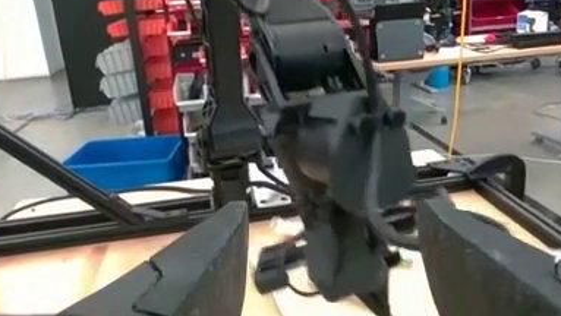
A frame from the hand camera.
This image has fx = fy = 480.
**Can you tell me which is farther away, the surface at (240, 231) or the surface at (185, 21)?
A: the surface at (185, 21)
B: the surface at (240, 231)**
A

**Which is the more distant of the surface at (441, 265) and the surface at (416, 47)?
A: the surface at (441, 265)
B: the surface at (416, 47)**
B

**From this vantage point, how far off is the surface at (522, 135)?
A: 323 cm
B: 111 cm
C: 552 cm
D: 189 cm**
A

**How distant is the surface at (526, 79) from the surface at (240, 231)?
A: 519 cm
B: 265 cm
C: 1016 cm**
A

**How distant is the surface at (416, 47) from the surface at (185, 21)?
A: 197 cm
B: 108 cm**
B

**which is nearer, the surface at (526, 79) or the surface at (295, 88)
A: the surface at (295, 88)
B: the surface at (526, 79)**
A

